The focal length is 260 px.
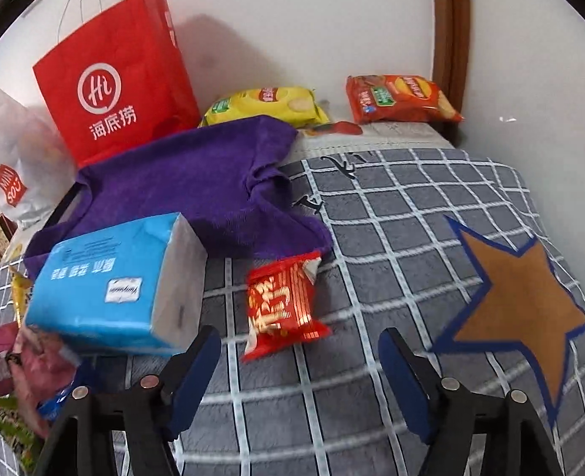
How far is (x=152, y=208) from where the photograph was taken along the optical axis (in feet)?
0.860

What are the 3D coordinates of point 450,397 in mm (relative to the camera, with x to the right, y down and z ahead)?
(48, 47, 57)

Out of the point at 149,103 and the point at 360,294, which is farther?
the point at 149,103

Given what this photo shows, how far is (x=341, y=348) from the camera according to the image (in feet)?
0.472

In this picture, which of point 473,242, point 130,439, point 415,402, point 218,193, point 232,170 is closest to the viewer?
point 130,439

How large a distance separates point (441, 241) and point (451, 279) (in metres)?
0.038

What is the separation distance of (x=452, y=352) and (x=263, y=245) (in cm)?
15.2

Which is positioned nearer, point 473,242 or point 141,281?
point 141,281

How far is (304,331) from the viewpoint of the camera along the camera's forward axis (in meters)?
0.138

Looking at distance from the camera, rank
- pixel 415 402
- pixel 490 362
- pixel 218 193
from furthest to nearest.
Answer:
pixel 218 193, pixel 490 362, pixel 415 402

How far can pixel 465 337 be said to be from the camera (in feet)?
0.434

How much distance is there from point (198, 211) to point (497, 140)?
477 mm

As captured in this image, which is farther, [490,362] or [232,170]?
[232,170]

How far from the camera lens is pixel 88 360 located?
14.8cm

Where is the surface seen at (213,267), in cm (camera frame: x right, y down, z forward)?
(-6.3, 2.3, 20.0)

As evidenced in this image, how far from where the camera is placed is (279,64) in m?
0.391

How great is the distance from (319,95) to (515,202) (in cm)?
37.2

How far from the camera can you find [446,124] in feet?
1.499

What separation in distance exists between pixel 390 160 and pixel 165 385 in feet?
0.928

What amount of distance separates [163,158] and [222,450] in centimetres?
36.3

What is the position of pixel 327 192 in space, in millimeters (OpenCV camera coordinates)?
(32, -43, 238)

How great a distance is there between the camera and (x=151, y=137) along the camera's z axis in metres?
0.331

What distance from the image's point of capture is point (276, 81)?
0.412 meters
